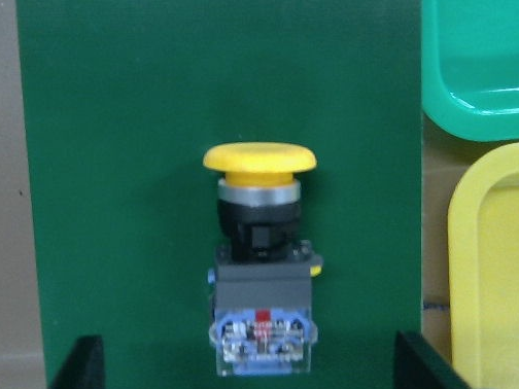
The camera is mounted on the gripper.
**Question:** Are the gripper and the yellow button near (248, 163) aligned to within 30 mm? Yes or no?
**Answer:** No.

